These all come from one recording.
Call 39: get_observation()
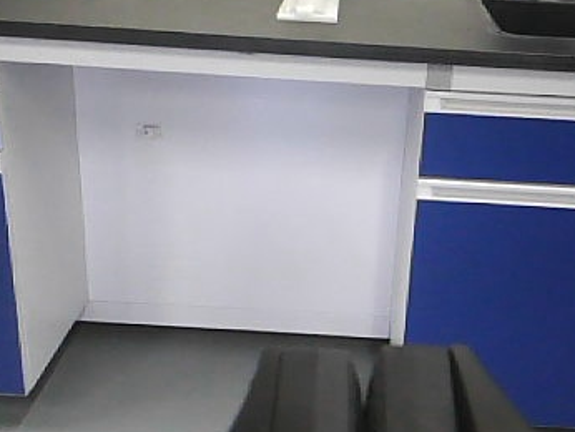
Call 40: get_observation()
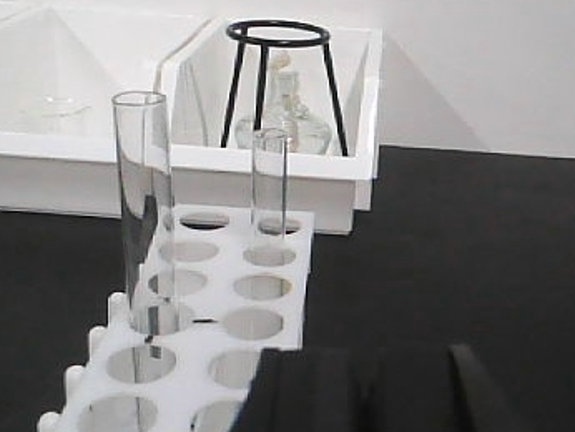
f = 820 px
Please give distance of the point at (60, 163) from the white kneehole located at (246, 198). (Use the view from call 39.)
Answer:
0.37 m.
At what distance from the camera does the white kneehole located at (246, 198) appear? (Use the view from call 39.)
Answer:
1.73 m.
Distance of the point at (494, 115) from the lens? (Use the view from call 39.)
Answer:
1.24 m.
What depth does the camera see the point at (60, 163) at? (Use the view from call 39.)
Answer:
1.62 m.
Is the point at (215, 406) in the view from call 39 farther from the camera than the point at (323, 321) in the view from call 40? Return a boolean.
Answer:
True
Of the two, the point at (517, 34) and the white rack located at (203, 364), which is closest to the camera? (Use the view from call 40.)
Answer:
The white rack located at (203, 364).
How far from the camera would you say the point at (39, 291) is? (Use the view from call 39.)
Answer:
1.57 m.
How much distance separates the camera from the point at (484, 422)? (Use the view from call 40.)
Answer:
0.09 m.
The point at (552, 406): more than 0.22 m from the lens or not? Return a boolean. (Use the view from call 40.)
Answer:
True
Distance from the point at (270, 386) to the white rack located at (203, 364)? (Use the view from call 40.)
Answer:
0.19 m.
